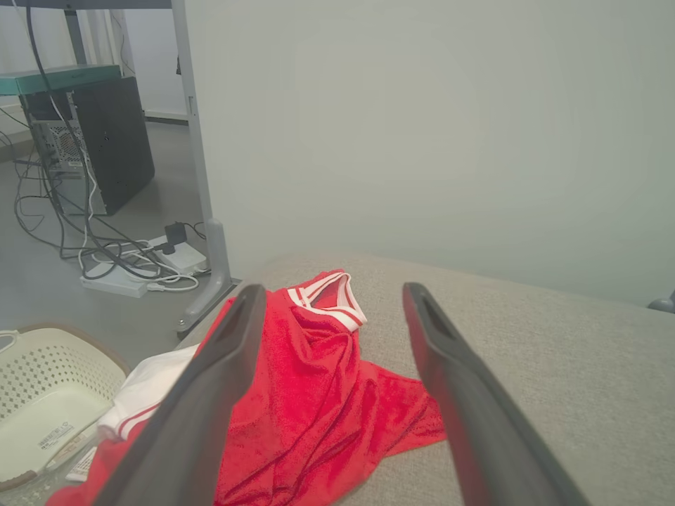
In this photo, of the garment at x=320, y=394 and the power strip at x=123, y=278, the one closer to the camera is the garment.
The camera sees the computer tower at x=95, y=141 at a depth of 120 cm.
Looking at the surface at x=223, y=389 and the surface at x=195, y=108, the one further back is the surface at x=195, y=108.
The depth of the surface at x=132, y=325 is 87 cm.
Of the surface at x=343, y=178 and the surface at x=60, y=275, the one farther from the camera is the surface at x=60, y=275.
